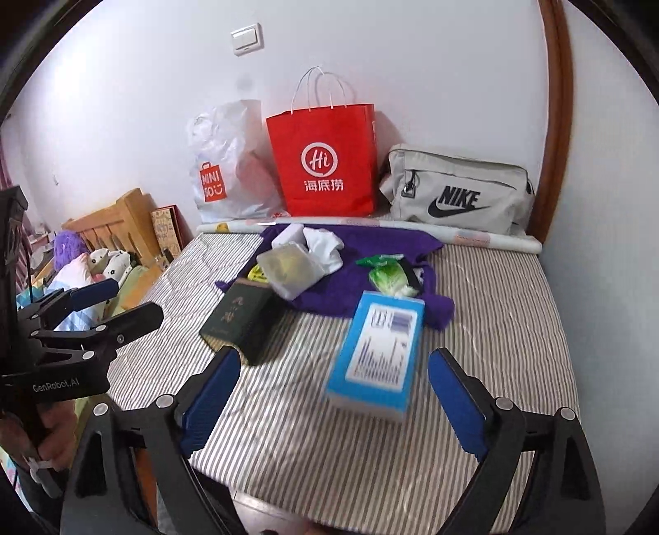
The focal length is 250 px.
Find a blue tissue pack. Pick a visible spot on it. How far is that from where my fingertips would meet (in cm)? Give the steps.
Where the fingertips would meet: pixel (336, 349), depth ≈ 12.9 cm
Blue tissue pack: pixel (371, 376), depth ≈ 26.0 cm
Ahead = object depth - fingertip depth = 26.0 - 12.9 = 13.1 cm
Right of the fingertips ≈ 3.9 cm
Down from the fingertips ≈ 6.8 cm
Distance = √(ahead² + right² + down²) = √(13.1² + 3.9² + 6.8²) = 15.3 cm
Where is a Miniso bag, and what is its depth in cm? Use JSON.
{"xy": [232, 184], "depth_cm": 54.3}
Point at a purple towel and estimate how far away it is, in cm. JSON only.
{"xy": [415, 242], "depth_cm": 47.8}
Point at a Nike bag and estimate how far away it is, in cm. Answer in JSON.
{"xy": [431, 186], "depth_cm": 48.5}
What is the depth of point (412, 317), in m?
0.312
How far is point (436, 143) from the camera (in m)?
0.539
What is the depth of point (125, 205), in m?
0.739
